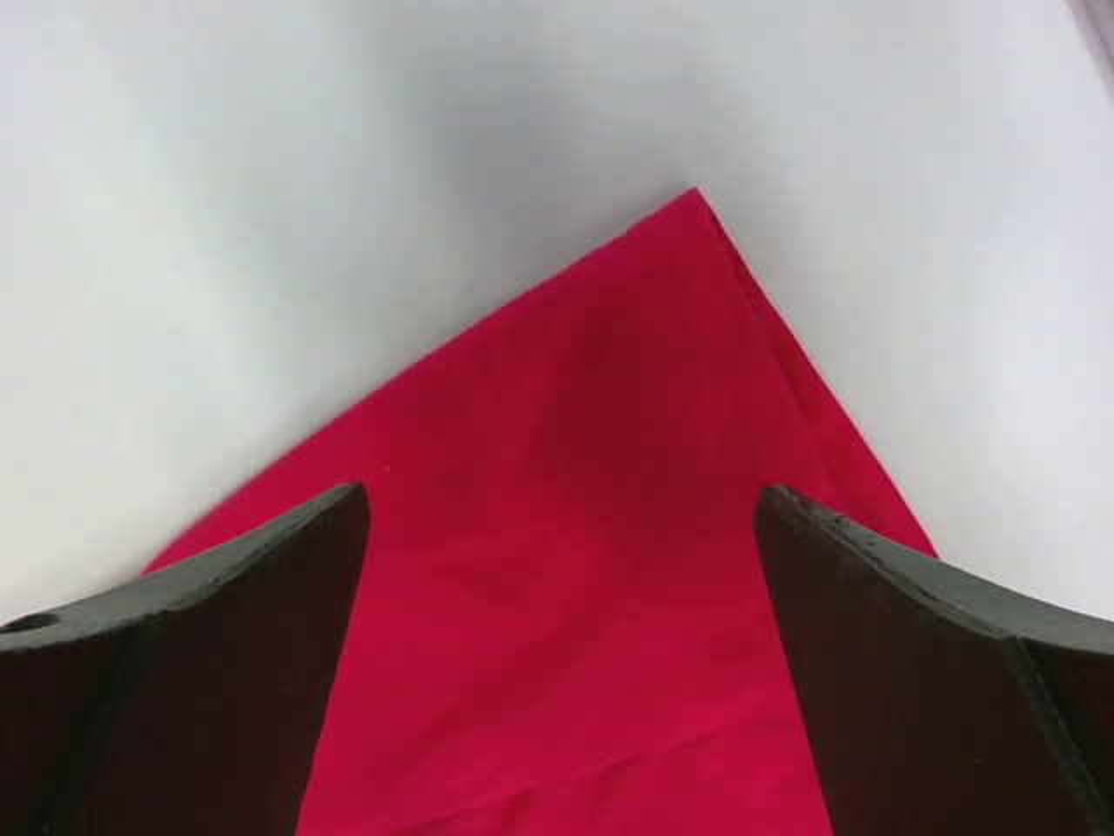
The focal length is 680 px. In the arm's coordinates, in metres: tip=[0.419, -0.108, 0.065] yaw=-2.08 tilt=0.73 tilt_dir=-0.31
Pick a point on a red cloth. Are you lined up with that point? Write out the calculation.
Red cloth: at (563, 666)
Spot straight below the gripper: (588, 454)
Gap right in the image ~ -0.009 m
Gap up in the image ~ -0.068 m
Image right, in the arm's axes = (cos(yaw), sin(yaw)) = (cos(-2.08), sin(-2.08)) = (-0.487, -0.873)
Image up, in the arm's axes = (-sin(yaw), cos(yaw)) = (0.873, -0.487)
Move = gap right * image right + gap up * image up = -0.009 * (-0.487, -0.873) + (-0.068) * (0.873, -0.487) = (-0.055, 0.041) m
Goal = tip + move = (0.419, -0.108) + (-0.055, 0.041) = (0.364, -0.067) m
Length of the move = sqrt((-0.055)**2 + 0.041**2) = 0.069 m
Lined up (within 0.02 m)? 0.069 >= 0.02, so no
